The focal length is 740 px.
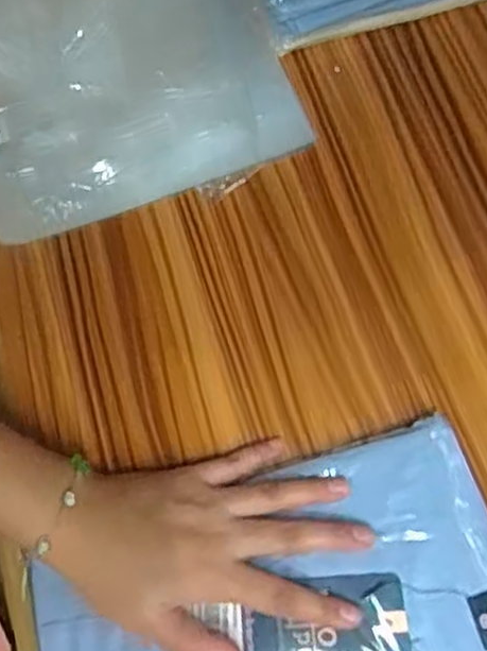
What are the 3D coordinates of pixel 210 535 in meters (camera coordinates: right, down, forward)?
(-0.019, 0.111, 0.421)

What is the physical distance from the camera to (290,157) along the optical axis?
1.646ft

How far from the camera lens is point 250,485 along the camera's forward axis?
17.54 inches

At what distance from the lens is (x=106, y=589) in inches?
15.99

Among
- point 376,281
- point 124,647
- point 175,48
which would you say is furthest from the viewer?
point 376,281

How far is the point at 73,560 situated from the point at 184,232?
0.707 feet

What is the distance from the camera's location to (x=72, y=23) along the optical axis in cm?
45.9

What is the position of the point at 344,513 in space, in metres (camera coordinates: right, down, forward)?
(0.055, 0.102, 0.440)

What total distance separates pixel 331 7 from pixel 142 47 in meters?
0.134

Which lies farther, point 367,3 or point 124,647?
point 367,3

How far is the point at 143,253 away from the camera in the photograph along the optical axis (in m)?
0.499

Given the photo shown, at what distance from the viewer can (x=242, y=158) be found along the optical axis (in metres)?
0.512

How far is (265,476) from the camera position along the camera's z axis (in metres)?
0.453

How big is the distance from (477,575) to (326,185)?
0.820 ft

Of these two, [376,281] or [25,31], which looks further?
[376,281]

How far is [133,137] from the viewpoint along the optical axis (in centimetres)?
47.2

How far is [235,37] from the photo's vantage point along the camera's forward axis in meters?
0.486

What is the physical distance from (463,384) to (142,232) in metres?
0.241

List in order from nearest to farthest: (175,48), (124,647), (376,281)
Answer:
(124,647), (175,48), (376,281)

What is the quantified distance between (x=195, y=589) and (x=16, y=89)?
1.092 ft

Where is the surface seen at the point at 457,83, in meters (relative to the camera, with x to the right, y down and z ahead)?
(0.157, -0.178, 0.533)

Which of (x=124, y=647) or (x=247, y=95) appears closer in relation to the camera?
(x=124, y=647)

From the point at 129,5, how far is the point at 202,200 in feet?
0.453
